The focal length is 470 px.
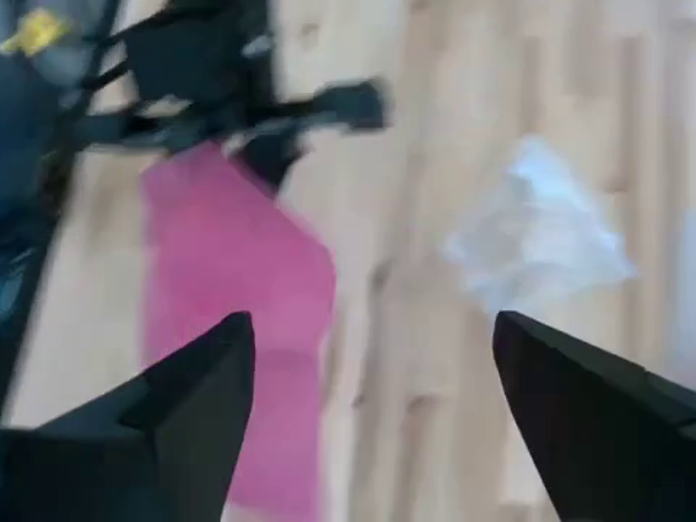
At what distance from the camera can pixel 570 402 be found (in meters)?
0.079

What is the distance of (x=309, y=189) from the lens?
17.08 inches

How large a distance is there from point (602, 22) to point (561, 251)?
0.271 meters

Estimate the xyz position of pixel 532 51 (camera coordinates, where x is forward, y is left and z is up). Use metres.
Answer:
(0.495, -0.194, 0.221)

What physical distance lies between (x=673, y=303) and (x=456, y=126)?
0.888ft

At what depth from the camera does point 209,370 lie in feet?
0.245

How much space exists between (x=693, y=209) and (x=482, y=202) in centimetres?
22.5

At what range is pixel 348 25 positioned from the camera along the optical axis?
0.474 metres

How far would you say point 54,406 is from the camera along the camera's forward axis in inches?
14.46

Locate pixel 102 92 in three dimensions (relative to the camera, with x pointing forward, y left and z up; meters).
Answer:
(0.426, 0.229, 0.157)

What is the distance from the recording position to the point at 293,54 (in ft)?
1.507

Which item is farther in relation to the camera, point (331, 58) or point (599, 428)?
point (331, 58)

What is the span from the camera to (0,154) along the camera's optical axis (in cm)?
53.3

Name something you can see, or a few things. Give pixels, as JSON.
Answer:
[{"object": "bandage", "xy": [241, 303]}]

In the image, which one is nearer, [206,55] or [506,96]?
[206,55]

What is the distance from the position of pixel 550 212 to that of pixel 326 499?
0.328 metres

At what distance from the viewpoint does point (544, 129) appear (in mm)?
479

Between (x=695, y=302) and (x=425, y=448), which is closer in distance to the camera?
(x=425, y=448)
